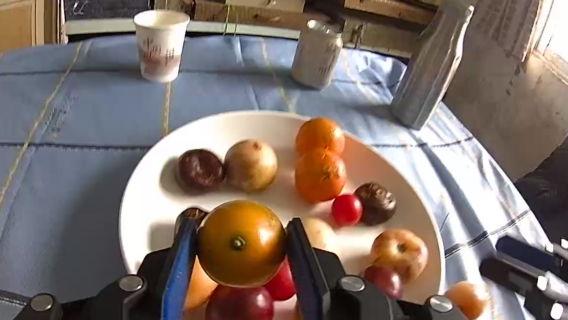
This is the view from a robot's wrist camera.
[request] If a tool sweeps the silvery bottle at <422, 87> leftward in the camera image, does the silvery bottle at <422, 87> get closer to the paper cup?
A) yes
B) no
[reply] A)
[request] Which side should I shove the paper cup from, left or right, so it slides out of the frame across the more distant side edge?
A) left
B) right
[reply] A)
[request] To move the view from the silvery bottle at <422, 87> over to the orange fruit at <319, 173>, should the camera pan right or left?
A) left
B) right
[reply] A)
